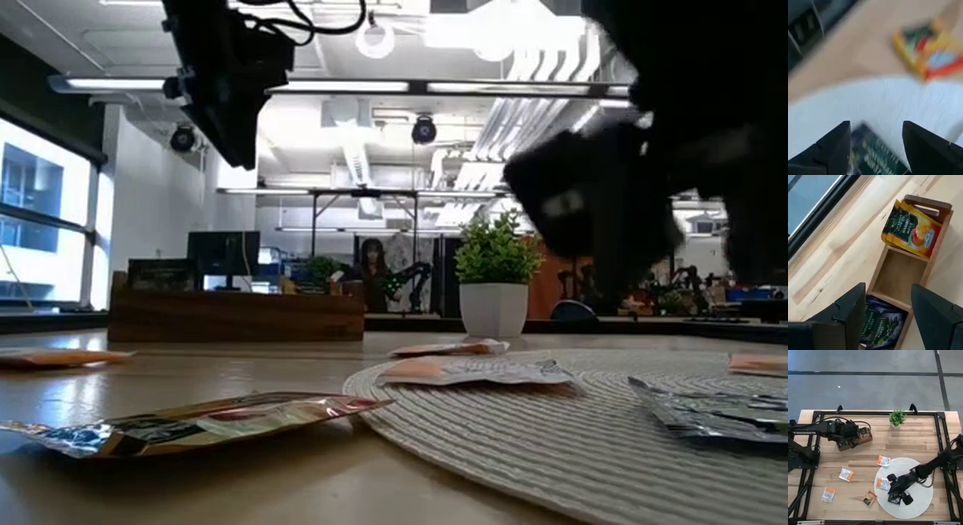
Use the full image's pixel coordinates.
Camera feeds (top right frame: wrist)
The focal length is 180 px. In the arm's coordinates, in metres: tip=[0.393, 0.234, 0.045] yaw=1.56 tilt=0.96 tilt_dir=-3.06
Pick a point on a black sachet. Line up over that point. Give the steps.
Black sachet: at (875, 161)
Going straight down, the gripper lands at: (883, 150)
Gap right in the picture ≈ -0.007 m
Gap up in the picture ≈ -0.009 m
Picture right, in the arm's axes = (cos(yaw), sin(yaw)) = (cos(1.56), sin(1.56)) = (0.011, 1.000)
Picture up, in the arm's axes = (-sin(yaw), cos(yaw)) = (-1.000, 0.011)
Move = gap right × picture right + gap up × picture up = -0.007 × (0.011, 1.000) + (-0.009) × (-1.000, 0.011) = (0.009, -0.007) m
Goal = tip + move = (0.393, 0.234) + (0.009, -0.007) = (0.402, 0.227) m
Length of the move = √(0.009² + (-0.007)²) = 0.011 m
Lined up before moving (within 0.02 m)? 0.011 < 0.02, so yes
